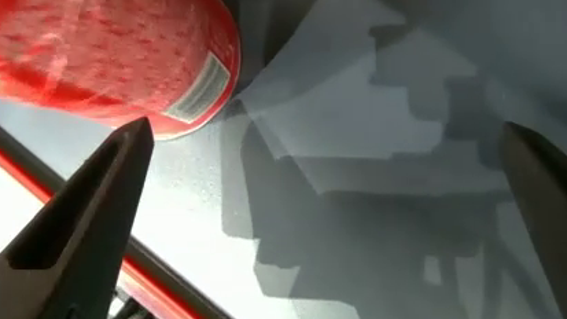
> farther from camera: the point at (188, 117) than the point at (4, 160)?
No
> Compute the depth of the point at (279, 275) in camera coordinates. Use inches.
Roughly 7.2 inches
> Where along the depth axis is the point at (383, 112), counting from the camera? Use inches.
Roughly 7.2 inches
> What depth does the camera see the point at (423, 261) at? Use inches.
Roughly 7.0 inches
> Depth estimate for the point at (486, 156), please. Use inches.
Roughly 7.0 inches
> What's the spatial distance between the point at (383, 112) and the point at (175, 257)? Use inches.
Roughly 4.2 inches
> How much is the distance from the point at (423, 261) to the point at (279, 275)? Use inches.
Roughly 2.3 inches
> Camera distance of the point at (175, 257)? Use inches.
Roughly 7.4 inches
